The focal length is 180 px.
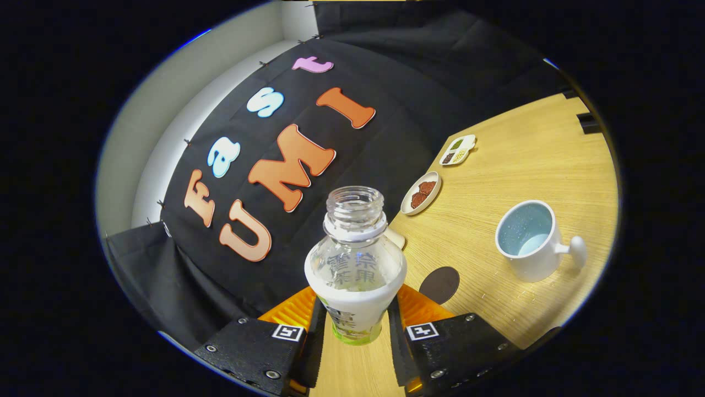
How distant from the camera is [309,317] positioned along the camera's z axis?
3.47 inches

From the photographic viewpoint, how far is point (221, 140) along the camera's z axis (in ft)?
2.311

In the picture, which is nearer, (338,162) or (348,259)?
(348,259)

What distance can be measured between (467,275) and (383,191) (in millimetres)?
566

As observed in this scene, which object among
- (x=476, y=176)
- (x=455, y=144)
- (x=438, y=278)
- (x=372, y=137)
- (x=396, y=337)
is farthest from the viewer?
(x=372, y=137)

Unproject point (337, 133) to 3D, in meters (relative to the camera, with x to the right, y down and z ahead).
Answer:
(-0.089, -0.373, 0.750)

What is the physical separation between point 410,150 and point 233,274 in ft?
3.751

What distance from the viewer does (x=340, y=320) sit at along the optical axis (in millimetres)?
105

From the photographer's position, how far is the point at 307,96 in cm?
73.6

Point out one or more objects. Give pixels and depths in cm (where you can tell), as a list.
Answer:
- little divided tray [457,150]: 58.5 cm
- dark round coaster [439,284]: 28.3 cm
- white cup [531,240]
- wooden table [529,165]

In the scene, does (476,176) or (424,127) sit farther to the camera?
(424,127)

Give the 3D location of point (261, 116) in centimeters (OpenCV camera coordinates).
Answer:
(-48.5, -52.2, 71.9)

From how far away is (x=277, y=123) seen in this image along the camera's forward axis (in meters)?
0.727

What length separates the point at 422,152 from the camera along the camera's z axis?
31.20 inches

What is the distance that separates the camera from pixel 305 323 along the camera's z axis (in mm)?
81

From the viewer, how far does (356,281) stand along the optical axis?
85 millimetres

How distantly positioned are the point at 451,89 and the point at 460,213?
1043 mm

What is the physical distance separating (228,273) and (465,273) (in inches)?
40.30
